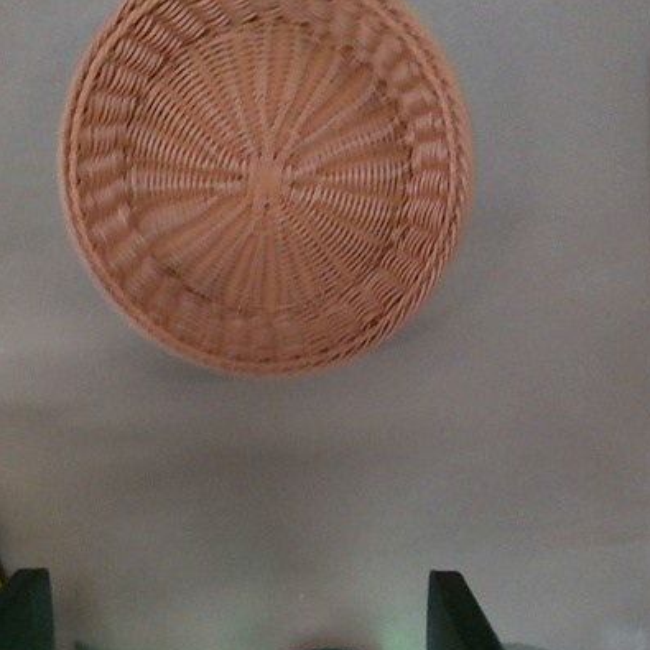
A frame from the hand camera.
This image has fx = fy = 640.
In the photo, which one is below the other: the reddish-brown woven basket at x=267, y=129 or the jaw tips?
the jaw tips
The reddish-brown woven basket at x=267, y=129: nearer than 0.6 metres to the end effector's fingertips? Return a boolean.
true
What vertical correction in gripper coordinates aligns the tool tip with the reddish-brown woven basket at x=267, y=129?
0.182 metres up
